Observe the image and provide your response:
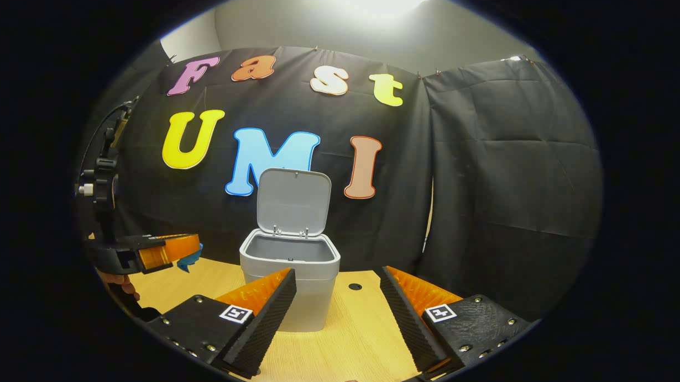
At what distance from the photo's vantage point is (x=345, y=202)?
73.8cm

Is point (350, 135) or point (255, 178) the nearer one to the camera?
point (255, 178)

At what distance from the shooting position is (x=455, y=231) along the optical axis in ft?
2.032

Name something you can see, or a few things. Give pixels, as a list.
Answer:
- wooden table [364,334]
- blue paper [191,260]

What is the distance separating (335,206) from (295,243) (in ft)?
0.955

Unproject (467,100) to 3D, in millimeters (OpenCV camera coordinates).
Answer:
(600, -490, 558)

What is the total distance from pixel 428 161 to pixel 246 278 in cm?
86.3

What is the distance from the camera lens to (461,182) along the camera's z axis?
0.619m

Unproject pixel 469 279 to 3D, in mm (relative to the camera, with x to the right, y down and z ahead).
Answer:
(544, 414, 492)

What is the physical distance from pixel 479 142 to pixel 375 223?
64.4 cm

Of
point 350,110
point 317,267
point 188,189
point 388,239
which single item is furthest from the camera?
point 388,239

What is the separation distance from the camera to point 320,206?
48.2cm

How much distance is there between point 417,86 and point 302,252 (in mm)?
1131

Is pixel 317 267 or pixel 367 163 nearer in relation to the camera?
pixel 317 267

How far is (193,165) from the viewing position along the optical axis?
51.0cm

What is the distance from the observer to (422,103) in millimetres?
780

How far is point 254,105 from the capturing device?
23.11 inches

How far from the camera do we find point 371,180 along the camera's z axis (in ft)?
2.498
